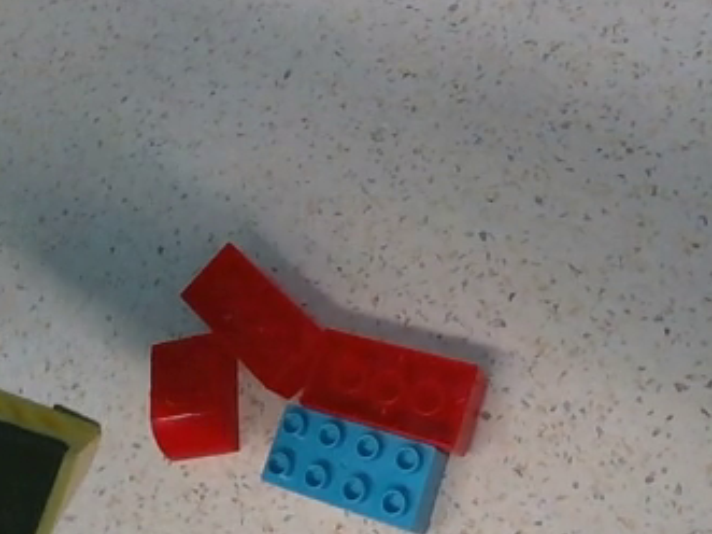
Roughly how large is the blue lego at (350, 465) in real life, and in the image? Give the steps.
Physical size: about 6.6 cm
Edges: (274, 440), (435, 493)
Apparent size = sqrt((435 - 274)^2 + (493 - 440)^2) = 169 px
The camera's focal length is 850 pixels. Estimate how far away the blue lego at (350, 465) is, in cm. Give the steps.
Depth = focal length * physical size / apparent size = 850 * 6.6 / 169 = 33.2 cm
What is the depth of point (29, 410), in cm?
22.6
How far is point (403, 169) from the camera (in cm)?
37.1
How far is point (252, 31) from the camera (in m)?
0.429
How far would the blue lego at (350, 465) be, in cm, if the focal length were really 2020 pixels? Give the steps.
Depth = focal length * physical size / apparent size = 2020 * 6.6 / 169 = 78.9 cm
